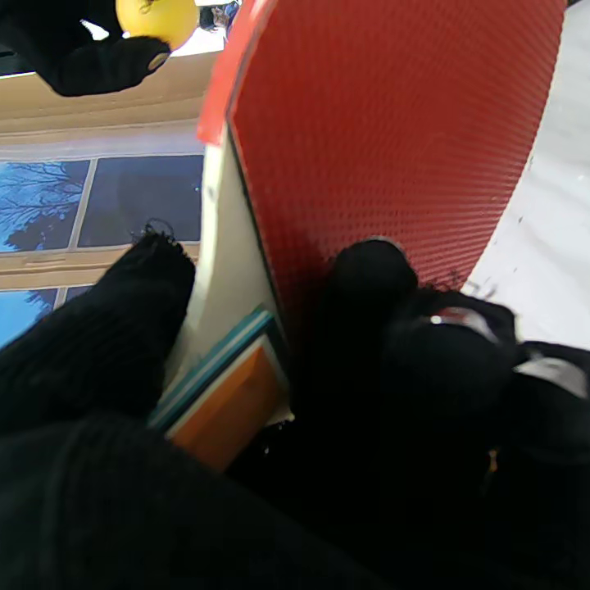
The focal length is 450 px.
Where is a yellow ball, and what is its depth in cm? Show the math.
Pixel: (153, 25)
Edge pixels: (120, 24), (197, 24)
Span in pixels = 197 - 120 = 77 px
True span ~ 3.7 cm
Distance from the camera = focal length * true span / span in pixels = 450 * 3.7 / 77 = 21.6 cm
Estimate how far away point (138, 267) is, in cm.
8.6
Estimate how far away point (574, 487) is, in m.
0.078
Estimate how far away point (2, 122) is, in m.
0.839
